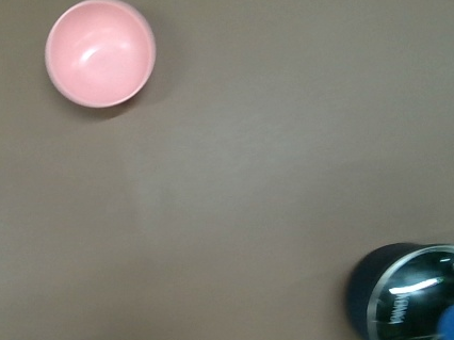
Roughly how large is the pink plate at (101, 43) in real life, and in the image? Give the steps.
Actual size: about 14.4 cm
Edges: (61, 92), (138, 14)
Size in the image = sqrt((138 - 61)^2 + (92 - 14)^2) = 110 px
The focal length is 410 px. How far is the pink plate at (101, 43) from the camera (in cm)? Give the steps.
Depth = focal length * actual size / size in the image = 410 * 14.4 / 110 = 53.7 cm
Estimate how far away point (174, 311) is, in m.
0.580
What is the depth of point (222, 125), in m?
0.571
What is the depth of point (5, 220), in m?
0.583
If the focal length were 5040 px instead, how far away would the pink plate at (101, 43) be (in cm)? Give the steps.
Depth = focal length * actual size / size in the image = 5040 * 14.4 / 110 = 659.8 cm
